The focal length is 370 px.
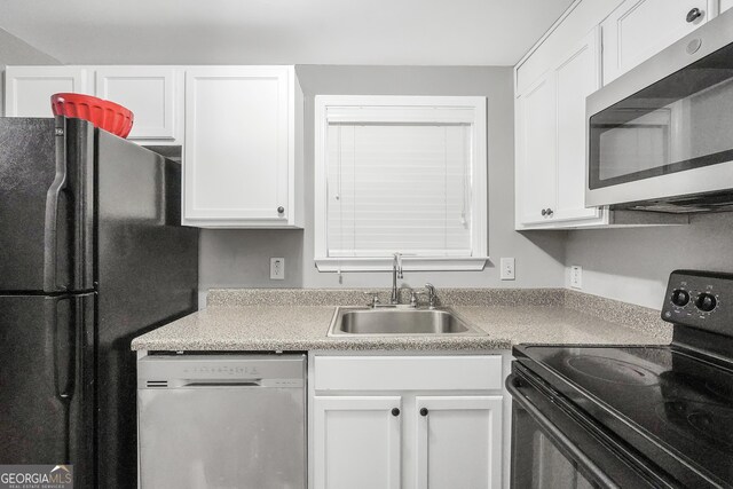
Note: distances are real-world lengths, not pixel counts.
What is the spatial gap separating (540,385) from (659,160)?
65cm

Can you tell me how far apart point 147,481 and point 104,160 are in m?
1.13

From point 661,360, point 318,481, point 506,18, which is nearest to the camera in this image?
point 661,360

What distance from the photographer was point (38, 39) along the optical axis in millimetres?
1745

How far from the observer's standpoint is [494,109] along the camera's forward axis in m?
2.02

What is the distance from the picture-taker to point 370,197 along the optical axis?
6.64 feet

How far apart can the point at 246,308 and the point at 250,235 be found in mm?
392

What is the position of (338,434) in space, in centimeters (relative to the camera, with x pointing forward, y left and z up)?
(134, 10, -69)

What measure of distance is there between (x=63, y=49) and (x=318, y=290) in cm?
174

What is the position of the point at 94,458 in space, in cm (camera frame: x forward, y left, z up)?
(123, 90, -71)

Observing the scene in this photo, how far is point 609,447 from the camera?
2.47 feet

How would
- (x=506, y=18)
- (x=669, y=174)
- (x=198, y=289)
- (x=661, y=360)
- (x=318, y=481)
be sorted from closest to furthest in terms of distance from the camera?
(x=669, y=174) < (x=661, y=360) < (x=318, y=481) < (x=506, y=18) < (x=198, y=289)

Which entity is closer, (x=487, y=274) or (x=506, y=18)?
(x=506, y=18)

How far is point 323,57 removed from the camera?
1.93 meters

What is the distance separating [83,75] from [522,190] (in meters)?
2.16

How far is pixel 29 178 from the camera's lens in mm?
1176

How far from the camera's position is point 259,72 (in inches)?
66.3

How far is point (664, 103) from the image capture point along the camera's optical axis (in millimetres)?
885

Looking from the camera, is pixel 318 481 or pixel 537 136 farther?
pixel 537 136

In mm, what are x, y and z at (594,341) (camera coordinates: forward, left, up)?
(1310, -809, -345)

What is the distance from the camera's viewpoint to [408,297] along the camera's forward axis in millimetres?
2006

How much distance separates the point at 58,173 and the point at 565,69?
6.12ft
